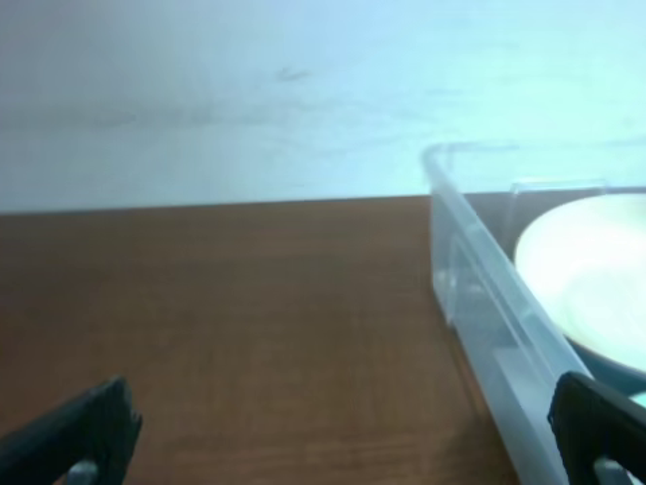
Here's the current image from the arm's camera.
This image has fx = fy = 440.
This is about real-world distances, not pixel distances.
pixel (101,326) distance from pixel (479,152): 390 millimeters
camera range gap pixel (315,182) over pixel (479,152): 216 millimeters
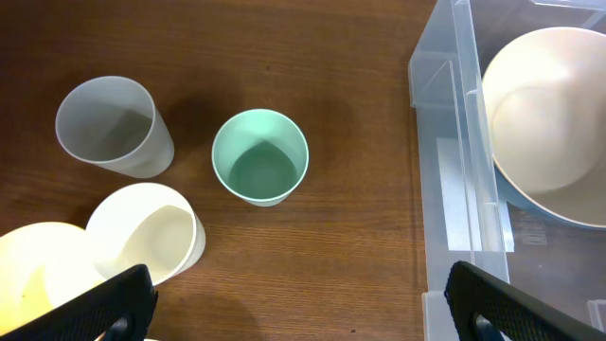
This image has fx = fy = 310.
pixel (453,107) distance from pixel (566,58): 188 millimeters
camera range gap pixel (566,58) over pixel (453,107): 74 millimeters
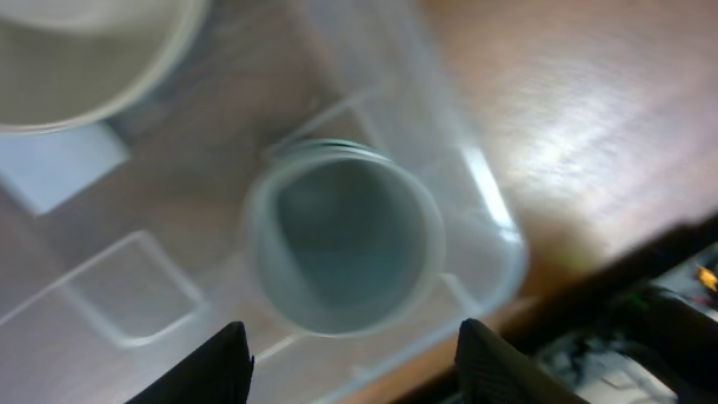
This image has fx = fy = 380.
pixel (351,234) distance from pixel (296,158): 67 millimeters
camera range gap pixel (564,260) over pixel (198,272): 53 millimeters
